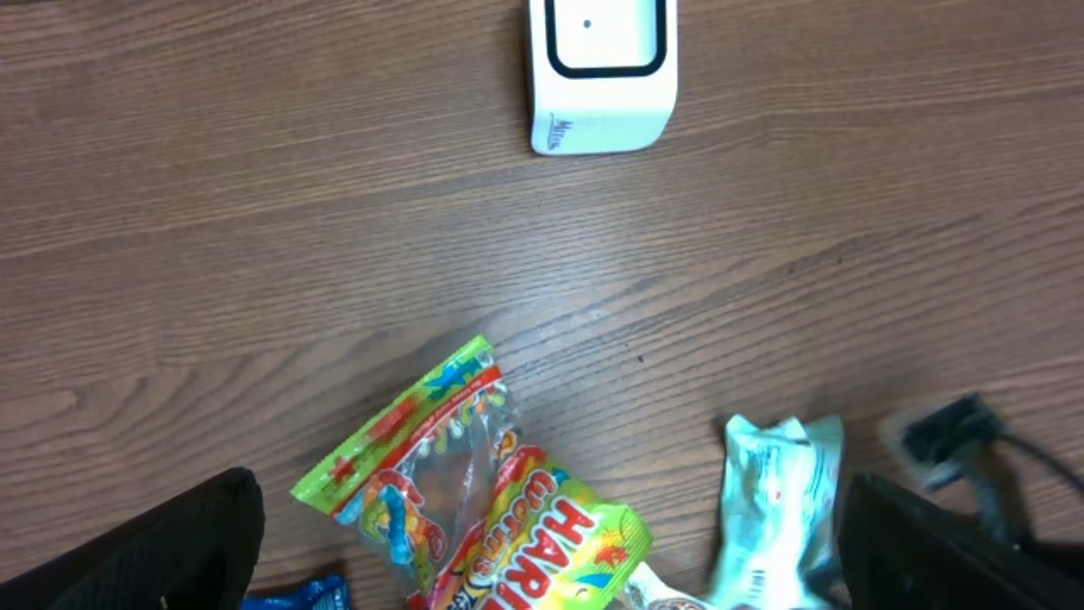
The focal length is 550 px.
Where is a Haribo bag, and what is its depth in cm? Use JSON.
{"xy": [498, 536], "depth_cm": 29.4}
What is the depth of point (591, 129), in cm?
35.0
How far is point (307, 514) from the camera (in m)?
0.333
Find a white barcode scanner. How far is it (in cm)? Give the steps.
Location: (603, 41)
Edges: (530, 77), (676, 77)
Size in pixels = 676 - 530 = 146 px
Actual size ≈ 8.8 cm
Distance = focal length × actual size / size in pixels = 550 × 8.8 / 146 = 33.2 cm
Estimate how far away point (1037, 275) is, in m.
0.413
